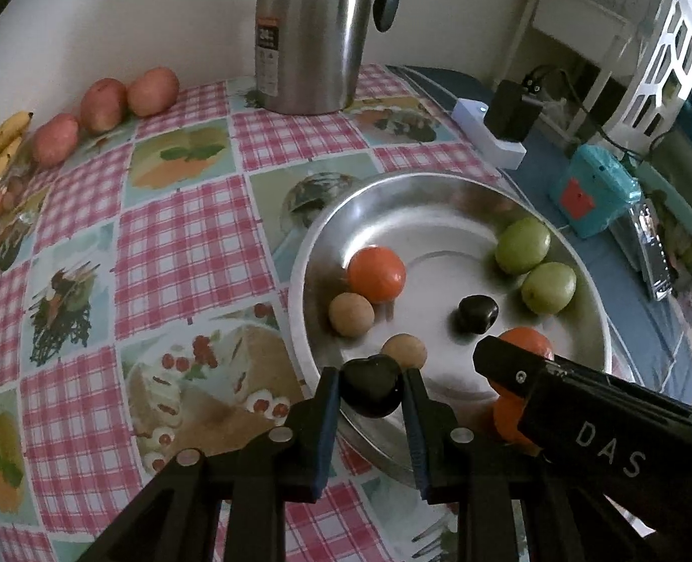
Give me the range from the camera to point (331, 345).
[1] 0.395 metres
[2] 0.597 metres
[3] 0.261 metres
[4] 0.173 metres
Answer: 4
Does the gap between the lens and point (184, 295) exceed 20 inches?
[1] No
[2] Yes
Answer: 1
